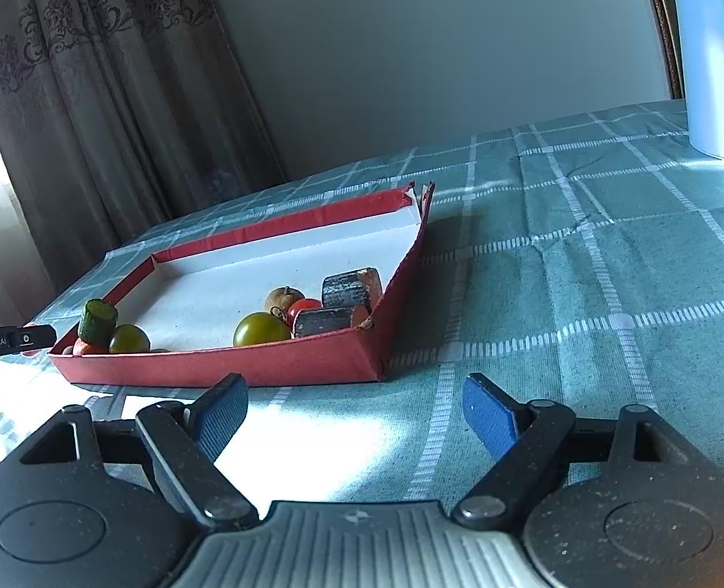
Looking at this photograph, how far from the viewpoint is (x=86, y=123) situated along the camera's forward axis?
85.3 cm

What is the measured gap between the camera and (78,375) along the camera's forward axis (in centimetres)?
31.4

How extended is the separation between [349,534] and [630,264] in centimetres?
23.8

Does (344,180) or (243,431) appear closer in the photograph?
(243,431)

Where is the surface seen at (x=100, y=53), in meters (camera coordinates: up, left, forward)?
(0.633, 0.695, 0.869)

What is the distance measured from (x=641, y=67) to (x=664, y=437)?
107.1cm

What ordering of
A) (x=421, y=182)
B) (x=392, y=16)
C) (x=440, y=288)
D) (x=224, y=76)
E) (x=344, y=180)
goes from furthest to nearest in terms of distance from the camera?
(x=224, y=76)
(x=392, y=16)
(x=344, y=180)
(x=421, y=182)
(x=440, y=288)

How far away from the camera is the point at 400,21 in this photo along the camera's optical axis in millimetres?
1002

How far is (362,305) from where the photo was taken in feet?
0.789

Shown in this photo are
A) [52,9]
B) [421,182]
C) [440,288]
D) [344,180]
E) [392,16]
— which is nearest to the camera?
[440,288]

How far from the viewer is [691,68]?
0.291 metres

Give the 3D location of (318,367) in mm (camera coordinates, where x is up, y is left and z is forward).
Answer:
(-38, 23, 224)

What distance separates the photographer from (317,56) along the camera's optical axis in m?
1.167

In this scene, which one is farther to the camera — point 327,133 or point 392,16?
point 327,133

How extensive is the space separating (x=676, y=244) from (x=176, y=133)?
3.927 feet

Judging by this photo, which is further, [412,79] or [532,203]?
[412,79]

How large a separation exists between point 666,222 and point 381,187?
1.085 feet

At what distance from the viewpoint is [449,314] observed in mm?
249

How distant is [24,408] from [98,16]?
1094 millimetres

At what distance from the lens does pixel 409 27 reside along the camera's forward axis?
3.289ft

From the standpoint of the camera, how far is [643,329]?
6.94 inches

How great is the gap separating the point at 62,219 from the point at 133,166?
0.235m

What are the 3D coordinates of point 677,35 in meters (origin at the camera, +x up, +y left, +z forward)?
(0.519, -0.652, 0.592)
